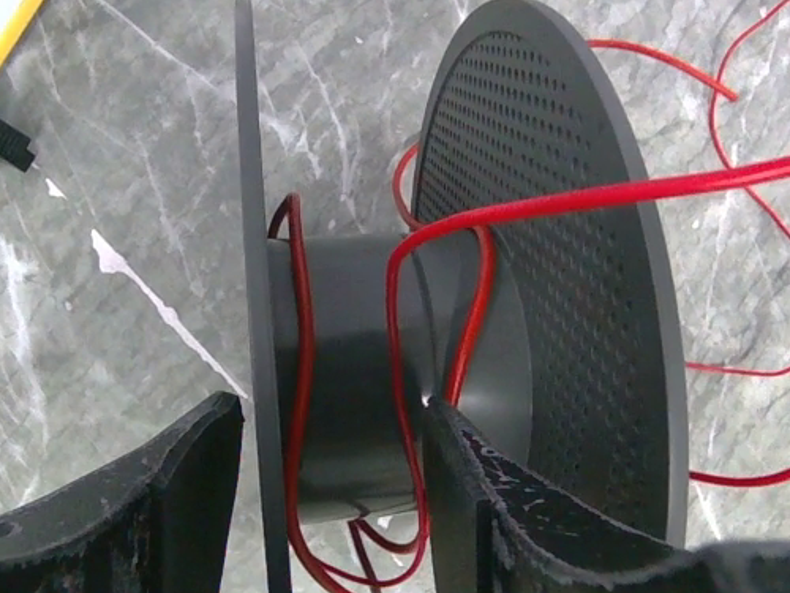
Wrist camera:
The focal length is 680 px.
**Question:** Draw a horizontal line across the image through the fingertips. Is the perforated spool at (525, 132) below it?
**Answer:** No.

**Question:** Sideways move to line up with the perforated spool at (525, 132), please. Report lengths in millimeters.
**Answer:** Right by 43 mm.

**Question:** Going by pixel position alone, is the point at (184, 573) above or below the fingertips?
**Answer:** Below.

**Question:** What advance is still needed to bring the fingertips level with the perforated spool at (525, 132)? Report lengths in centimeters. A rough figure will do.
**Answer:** 5 cm.

